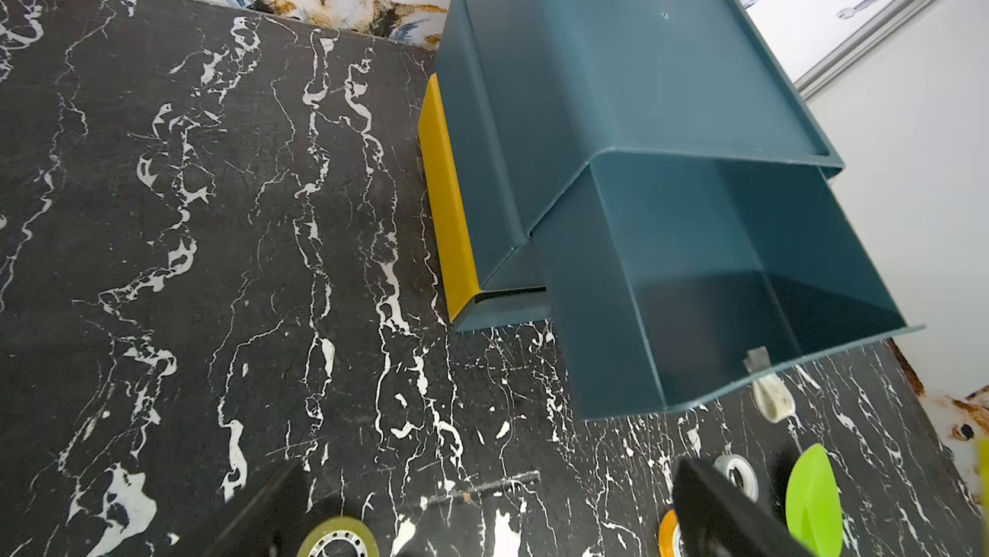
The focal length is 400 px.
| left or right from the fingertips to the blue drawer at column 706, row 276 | Right |
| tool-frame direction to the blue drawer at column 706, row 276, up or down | Down |
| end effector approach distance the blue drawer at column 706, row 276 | 0.16 m |
